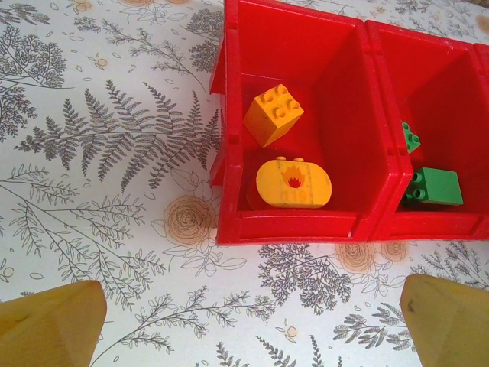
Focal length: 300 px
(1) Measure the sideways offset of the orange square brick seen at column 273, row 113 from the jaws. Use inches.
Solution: 0.7 in right, more or less.
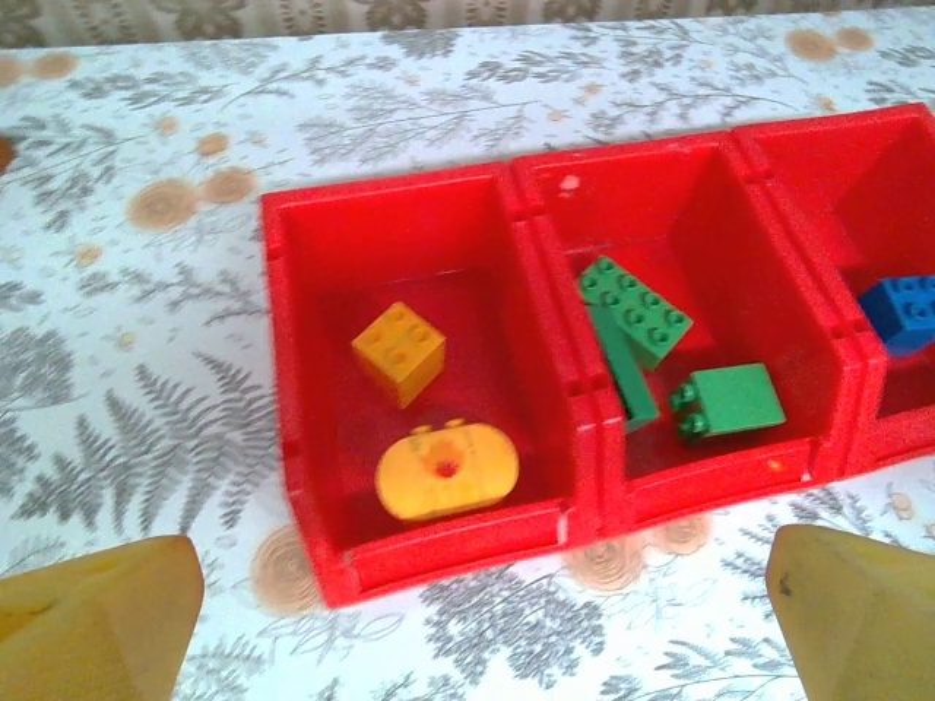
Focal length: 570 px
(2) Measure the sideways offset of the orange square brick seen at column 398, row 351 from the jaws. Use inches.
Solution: 1.5 in left, more or less.
